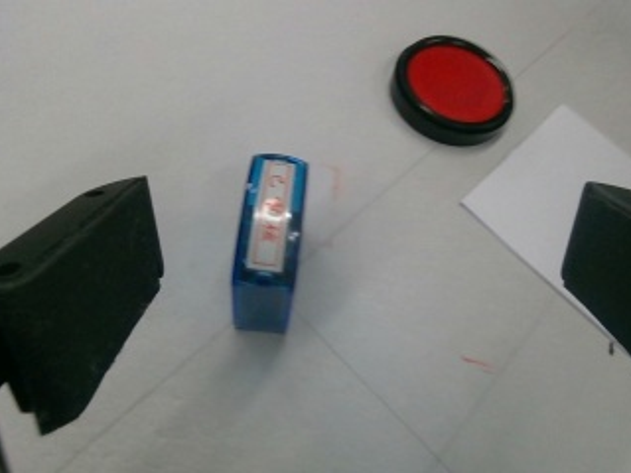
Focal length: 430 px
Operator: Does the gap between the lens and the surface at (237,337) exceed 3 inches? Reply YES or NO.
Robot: YES
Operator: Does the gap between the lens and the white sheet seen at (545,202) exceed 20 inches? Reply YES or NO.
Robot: NO
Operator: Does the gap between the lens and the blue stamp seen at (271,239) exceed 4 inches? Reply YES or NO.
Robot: YES
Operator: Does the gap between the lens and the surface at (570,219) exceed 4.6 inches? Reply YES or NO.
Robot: YES
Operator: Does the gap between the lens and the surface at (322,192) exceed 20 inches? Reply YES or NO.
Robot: NO
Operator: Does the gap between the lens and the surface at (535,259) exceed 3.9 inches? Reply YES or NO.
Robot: YES
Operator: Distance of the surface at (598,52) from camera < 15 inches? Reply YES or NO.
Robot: YES
